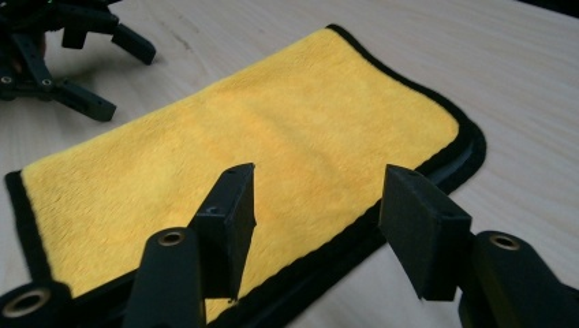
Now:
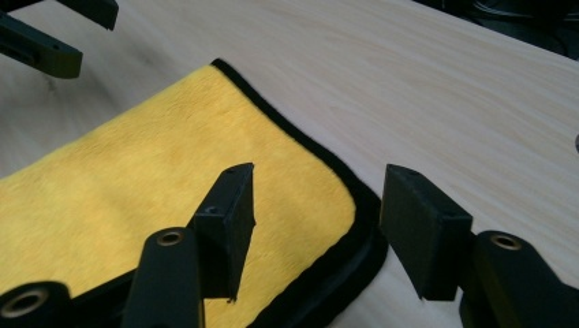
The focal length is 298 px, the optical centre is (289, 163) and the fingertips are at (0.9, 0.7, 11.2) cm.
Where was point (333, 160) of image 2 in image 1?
[435, 96]
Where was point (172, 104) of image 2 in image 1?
[299, 55]
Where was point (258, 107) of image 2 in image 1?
[367, 59]
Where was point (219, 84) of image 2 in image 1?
[335, 41]
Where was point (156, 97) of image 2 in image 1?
[286, 49]
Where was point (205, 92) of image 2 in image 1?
[324, 47]
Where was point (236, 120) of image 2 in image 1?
[351, 68]
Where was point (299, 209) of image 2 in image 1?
[412, 125]
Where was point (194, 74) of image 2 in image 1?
[314, 34]
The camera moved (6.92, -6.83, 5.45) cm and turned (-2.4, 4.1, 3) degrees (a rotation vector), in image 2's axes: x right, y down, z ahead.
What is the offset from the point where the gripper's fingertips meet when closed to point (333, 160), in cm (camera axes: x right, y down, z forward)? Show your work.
Same point in image 1: (435, 96)
Lens distortion: small
Corrected for the turn = (435, 96) rotated by (2.4, -4.1, -3) degrees = (407, 78)
Shift in y = 78 - 160 = -82 px
Pixels from centre = 78 - 163 = -85 px
Depth = (focal length × move down - pixels from centre × move ahead) / shift = (298 × (-6.83) - (-85) × 5.45) / (-82) = (-2035.34 - (-463.25)) / (-82) = -1572.09 / (-82) = 19.2 cm
Right of the camera = (x - centre x) × depth / focal length = (333 - 289) × 19.2 / 298 = 2.8 cm
Down from the camera = (y - centre y) × depth / focal length = (160 - 163) × 19.2 / 298 = -0.2 cm
From the fingertips = (right, down, depth) - fingertips = (2.8, -0.2, 19.2) - (0.9, 0.7, 11.2) = (1.9, -0.9, 8.0) cm
If I closed now, would that point be between the fingertips? no
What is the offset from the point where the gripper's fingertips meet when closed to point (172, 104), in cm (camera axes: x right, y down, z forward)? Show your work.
Same point in image 1: (299, 55)
Lens distortion: small
Corrected for the turn = (299, 55) rotated by (2.4, -4.1, -3) degrees = (272, 41)
Shift in x = 272 - 172 = 100 px
Pixels from centre = 272 - 289 = -17 px
Depth = (focal length × move right - pixels from centre × move ahead) / shift = (298 × 6.92 - (-17) × 5.45) / 100 = (2062.16 - (-92.65)) / 100 = 2154.81 / 100 = 21.5 cm
Right of the camera = (x - centre x) × depth / focal length = (172 - 289) × 21.5 / 298 = -8.4 cm
Down from the camera = (y - centre y) × depth / focal length = (104 - 163) × 21.5 / 298 = -4.3 cm
From the fingertips = (right, down, depth) - fingertips = (-8.4, -4.3, 21.5) - (0.9, 0.7, 11.2) = (-9.3, -5.0, 10.3) cm
If I closed now, would that point be between the fingertips? no
